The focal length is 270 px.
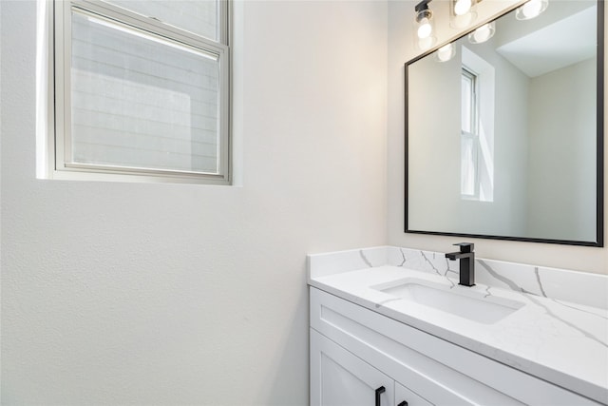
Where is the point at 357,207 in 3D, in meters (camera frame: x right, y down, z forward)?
(0.27, 0.02, 1.35)

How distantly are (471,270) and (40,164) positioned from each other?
1471mm

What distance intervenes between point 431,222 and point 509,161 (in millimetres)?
399

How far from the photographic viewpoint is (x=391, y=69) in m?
1.45

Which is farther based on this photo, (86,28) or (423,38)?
(423,38)

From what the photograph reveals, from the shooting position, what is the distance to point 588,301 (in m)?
0.82

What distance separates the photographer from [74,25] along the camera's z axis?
868mm

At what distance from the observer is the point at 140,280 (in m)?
0.84

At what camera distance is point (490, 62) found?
3.62 feet

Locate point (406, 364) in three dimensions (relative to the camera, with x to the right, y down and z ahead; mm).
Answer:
(295, 467, 768)

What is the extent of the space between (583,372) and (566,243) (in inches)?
21.7

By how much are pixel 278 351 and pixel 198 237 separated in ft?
1.92

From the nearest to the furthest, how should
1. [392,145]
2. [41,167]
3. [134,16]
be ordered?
[41,167]
[134,16]
[392,145]

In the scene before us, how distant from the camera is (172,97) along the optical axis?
40.3 inches

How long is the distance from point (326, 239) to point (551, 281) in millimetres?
814

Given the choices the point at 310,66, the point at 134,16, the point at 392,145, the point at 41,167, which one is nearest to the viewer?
the point at 41,167

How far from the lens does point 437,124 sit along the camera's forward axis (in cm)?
126

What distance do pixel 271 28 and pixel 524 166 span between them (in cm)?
113

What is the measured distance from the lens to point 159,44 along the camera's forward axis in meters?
1.01

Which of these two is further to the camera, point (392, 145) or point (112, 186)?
point (392, 145)

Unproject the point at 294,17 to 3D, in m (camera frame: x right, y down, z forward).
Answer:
(-0.04, -0.81, 1.16)

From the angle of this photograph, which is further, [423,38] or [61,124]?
[423,38]

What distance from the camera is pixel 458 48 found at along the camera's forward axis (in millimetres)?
1188
